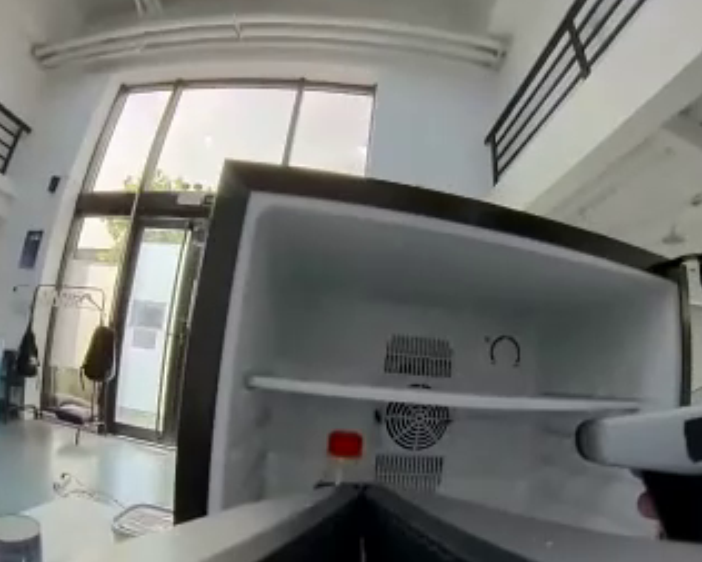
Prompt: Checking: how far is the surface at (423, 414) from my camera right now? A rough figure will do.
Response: 37 centimeters.

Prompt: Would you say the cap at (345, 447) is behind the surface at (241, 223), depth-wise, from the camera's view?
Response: Yes.

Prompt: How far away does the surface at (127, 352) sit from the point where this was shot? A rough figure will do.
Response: 323 centimeters.

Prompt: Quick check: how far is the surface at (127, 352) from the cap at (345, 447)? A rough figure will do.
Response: 390 centimeters.

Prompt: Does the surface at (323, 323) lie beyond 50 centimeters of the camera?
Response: No.

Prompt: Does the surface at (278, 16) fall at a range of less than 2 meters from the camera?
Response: No.

